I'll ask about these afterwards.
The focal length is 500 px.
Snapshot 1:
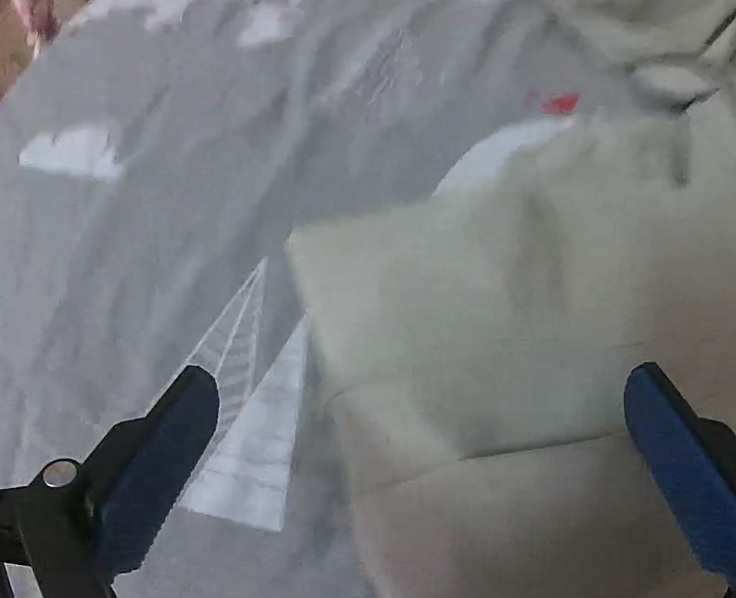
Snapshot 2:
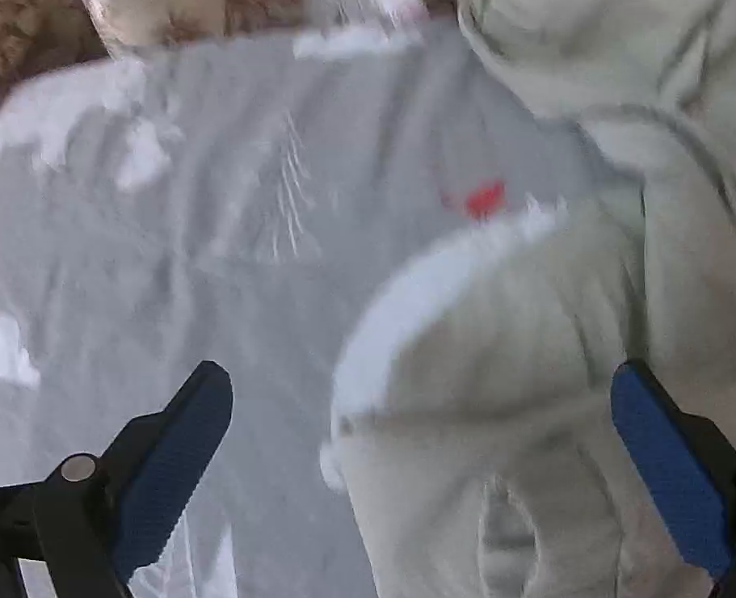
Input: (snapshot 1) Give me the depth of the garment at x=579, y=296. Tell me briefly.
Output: 6.0 inches from the camera.
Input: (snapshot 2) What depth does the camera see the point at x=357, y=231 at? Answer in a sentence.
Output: I'd estimate 8.7 inches.
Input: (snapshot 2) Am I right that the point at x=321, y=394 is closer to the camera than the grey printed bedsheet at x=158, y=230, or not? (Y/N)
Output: Y
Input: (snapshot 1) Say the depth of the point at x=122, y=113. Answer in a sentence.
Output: I'd estimate 9.4 inches.
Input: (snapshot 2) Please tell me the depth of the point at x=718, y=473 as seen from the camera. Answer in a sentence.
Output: Its depth is about 2.6 inches.
